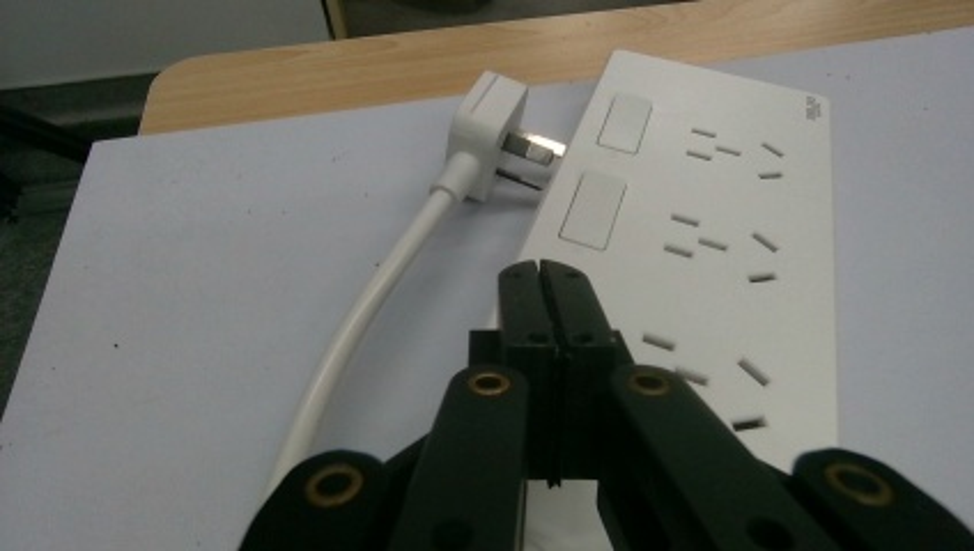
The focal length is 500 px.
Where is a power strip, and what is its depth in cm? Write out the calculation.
Position in the image: (685, 212)
Edges: (535, 221), (833, 289)
Apparent size = sqrt((833 - 535)^2 + (289 - 221)^2) = 306 px
Physical size ≈ 8.5 cm
Depth = focal length * physical size / apparent size = 500 * 8.5 / 306 = 13.9 cm
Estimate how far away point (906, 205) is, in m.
0.190
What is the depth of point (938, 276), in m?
0.171
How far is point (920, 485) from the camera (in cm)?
13.1
